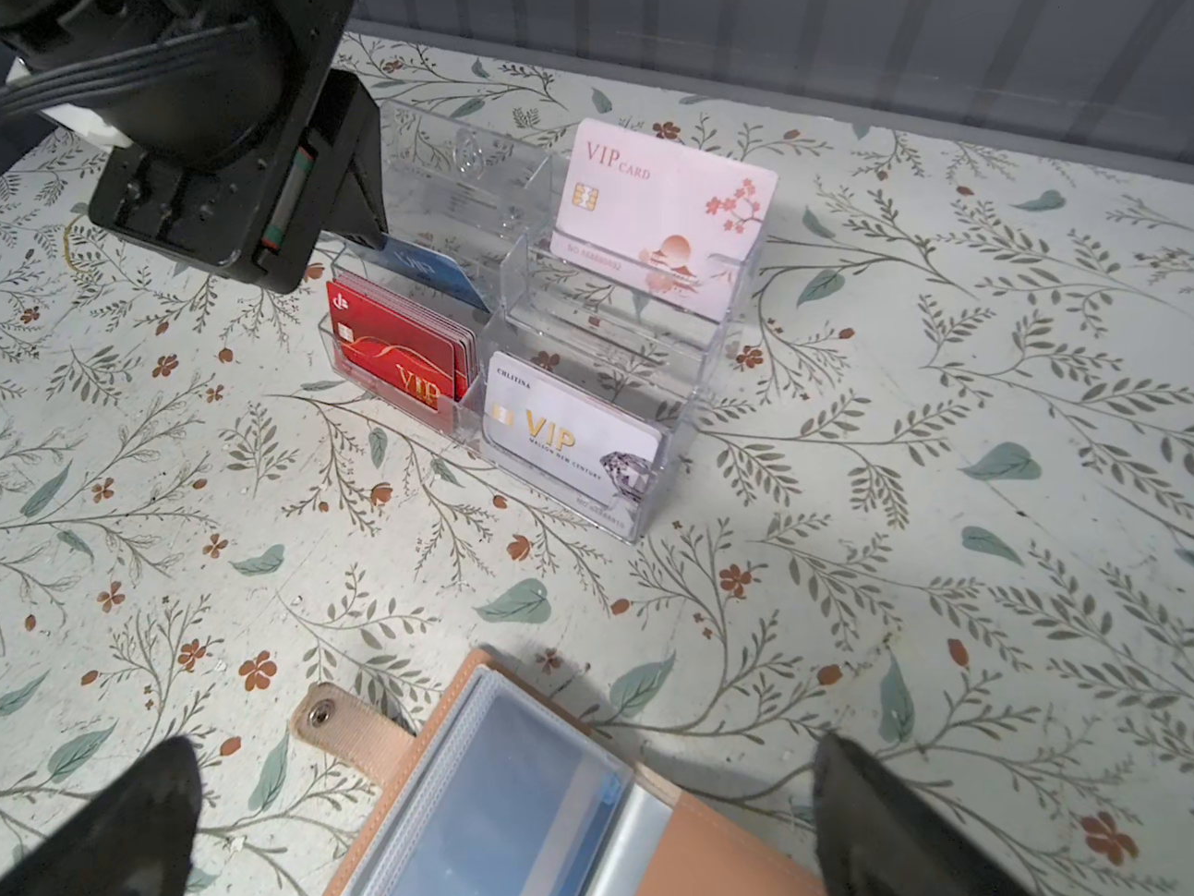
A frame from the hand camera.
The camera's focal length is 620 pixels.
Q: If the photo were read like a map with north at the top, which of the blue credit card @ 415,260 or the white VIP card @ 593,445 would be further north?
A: the blue credit card
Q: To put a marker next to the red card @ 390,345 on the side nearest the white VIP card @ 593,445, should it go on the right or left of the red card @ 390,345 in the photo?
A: right
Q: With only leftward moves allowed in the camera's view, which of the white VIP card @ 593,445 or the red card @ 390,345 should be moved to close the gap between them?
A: the white VIP card
